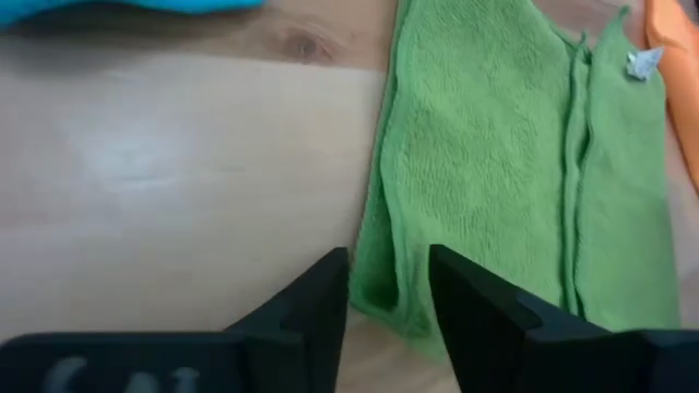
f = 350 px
Looking through the camera, the spot at [20, 66] is about 0.081 metres away.
Taking the spot at [499, 357] as the reference, the spot at [609, 51] is farther away by 0.162 metres.
The offset in depth of the spot at [532, 169] relative to the spot at [322, 338] is 0.110 metres.
The spot at [56, 309] is at a depth of 0.076 metres.
Along the camera's viewing axis, the spot at [619, 158] is 0.214 metres out.
Measured in 3D, the distance from the spot at [499, 357] to the spot at [532, 169] is 0.136 metres.
